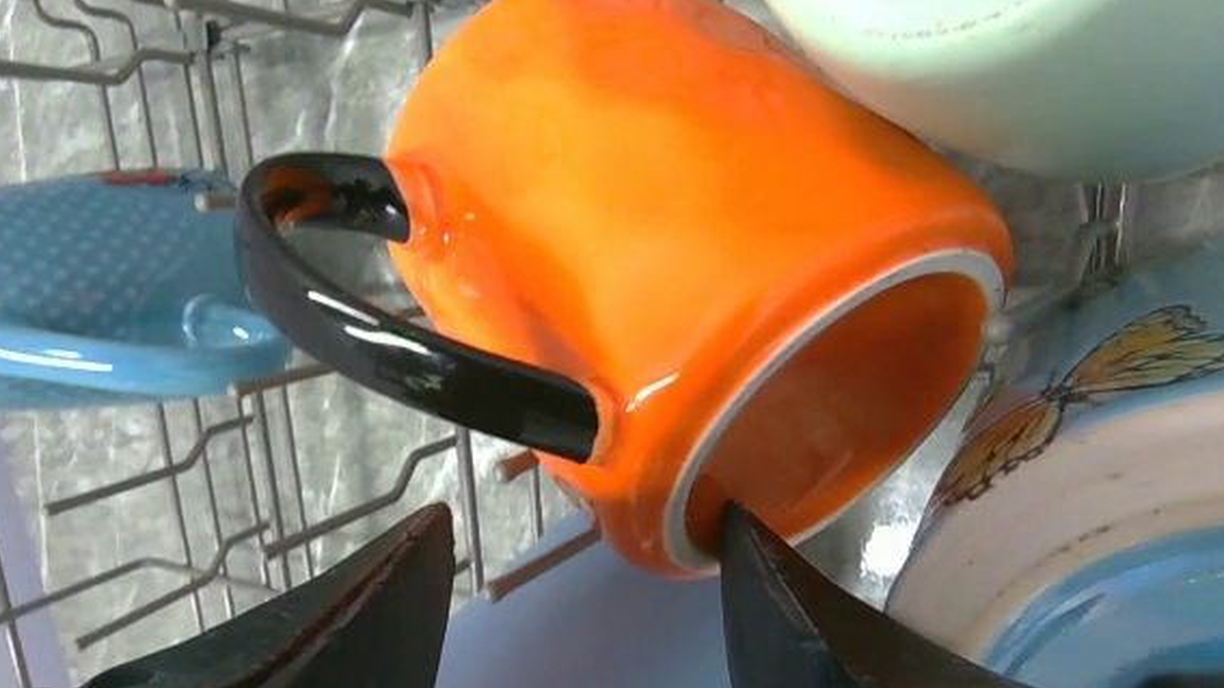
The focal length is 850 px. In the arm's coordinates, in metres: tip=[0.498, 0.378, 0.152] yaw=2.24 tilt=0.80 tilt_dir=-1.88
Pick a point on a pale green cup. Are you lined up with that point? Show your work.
Pale green cup: at (985, 22)
Where the gripper would land if lowered straight down: (808, 399)
Gap right in the image ≈ 0.062 m
Gap up in the image ≈ 0.072 m
Image right, in the arm's axes = (cos(yaw), sin(yaw)) = (cos(2.24), sin(2.24)) = (-0.620, 0.784)
Image up, in the arm's axes = (-sin(yaw), cos(yaw)) = (-0.784, -0.620)
Move = gap right * image right + gap up * image up = 0.062 * (-0.620, 0.784) + 0.072 * (-0.784, -0.620) = (-0.095, 0.004) m
Goal = tip + move = (0.498, 0.378) + (-0.095, 0.004) = (0.403, 0.382) m
Distance to move = sqrt((-0.095)^2 + 0.004^2) = 0.095 m
Lined up (within 0.02 m)? 0.095 >= 0.02, so no
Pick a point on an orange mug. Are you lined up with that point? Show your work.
Orange mug: at (661, 236)
Where the gripper would land if lowered straight down: (808, 399)
Gap right in the image ≈ 0.021 m, ignoring height (the point only appears left of the landing spot because of the viewpoint)
Gap up in the image ≈ 0.051 m
Image right, in the arm's axes = (cos(yaw), sin(yaw)) = (cos(2.24), sin(2.24)) = (-0.620, 0.784)
Image up, in the arm's axes = (-sin(yaw), cos(yaw)) = (-0.784, -0.620)
Move = gap right * image right + gap up * image up = 0.021 * (-0.620, 0.784) + 0.051 * (-0.784, -0.620) = (-0.053, -0.015) m
Goal = tip + move = (0.498, 0.378) + (-0.053, -0.015) = (0.445, 0.363) m
Distance to move = sqrt((-0.053)^2 + (-0.015)^2) = 0.055 m
Lined up (within 0.02 m)? 0.055 >= 0.02, so no
